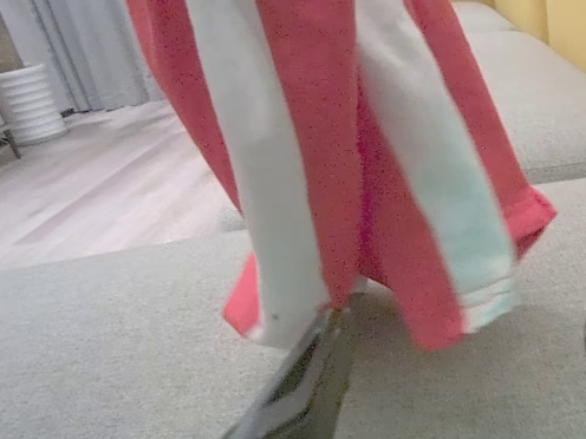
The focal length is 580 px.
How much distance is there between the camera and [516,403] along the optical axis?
0.744ft

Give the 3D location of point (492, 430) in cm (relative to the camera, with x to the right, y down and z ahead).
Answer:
(7.8, 8.5, 21.9)

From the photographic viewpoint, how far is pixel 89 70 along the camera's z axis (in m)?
4.128

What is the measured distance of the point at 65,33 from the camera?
4.079 m

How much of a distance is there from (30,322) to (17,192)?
2319 mm

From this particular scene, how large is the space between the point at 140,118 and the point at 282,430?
3663mm

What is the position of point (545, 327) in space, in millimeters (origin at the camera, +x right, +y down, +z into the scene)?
(122, 53, 266)

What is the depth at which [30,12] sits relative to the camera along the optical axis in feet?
13.365

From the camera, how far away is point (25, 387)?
0.348m

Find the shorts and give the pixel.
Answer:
[319,79]

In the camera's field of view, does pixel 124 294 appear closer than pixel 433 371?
No

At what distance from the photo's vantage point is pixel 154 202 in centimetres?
202.0

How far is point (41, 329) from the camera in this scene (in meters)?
0.411

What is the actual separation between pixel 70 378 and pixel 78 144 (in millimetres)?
3043

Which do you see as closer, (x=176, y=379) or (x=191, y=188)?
(x=176, y=379)

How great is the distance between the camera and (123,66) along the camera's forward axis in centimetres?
407.7

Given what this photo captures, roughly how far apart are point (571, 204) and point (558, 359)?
0.608 feet
